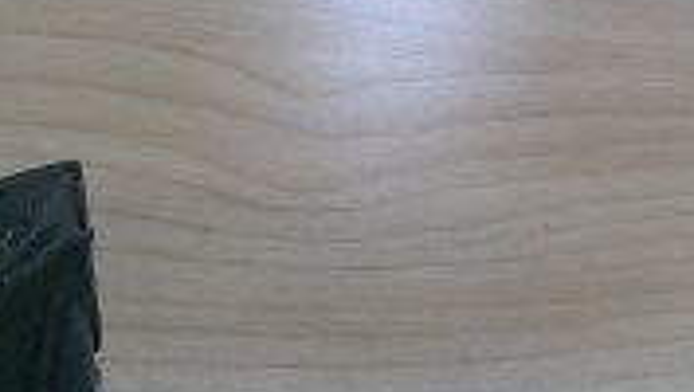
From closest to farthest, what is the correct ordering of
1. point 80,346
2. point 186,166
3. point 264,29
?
point 80,346 → point 186,166 → point 264,29

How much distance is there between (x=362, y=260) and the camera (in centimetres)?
14.4

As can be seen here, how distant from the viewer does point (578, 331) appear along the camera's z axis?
0.14 metres

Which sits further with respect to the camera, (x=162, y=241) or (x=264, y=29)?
(x=264, y=29)

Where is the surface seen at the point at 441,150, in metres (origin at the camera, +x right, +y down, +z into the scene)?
(0.018, -0.009, 0.166)

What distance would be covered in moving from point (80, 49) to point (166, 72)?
0.02m

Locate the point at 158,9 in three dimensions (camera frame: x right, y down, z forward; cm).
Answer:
(-3.9, -3.9, 17.7)

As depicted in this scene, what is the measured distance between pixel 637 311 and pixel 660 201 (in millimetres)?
30

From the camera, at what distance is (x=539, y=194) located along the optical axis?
163mm

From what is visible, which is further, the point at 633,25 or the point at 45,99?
the point at 633,25

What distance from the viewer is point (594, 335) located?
0.14 m

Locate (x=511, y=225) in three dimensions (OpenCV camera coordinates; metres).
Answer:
(0.030, 0.005, 0.156)

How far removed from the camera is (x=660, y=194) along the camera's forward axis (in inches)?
6.68

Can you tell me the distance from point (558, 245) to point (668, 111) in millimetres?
55

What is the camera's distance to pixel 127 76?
6.41 inches

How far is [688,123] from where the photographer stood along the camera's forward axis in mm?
187

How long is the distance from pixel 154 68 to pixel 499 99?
0.233ft

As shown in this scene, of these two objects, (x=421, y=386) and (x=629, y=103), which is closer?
(x=421, y=386)

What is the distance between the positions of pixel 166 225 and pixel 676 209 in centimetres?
9.9

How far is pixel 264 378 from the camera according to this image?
0.415ft

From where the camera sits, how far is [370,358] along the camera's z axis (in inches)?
5.20

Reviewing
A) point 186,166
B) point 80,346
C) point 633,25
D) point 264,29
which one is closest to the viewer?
point 80,346
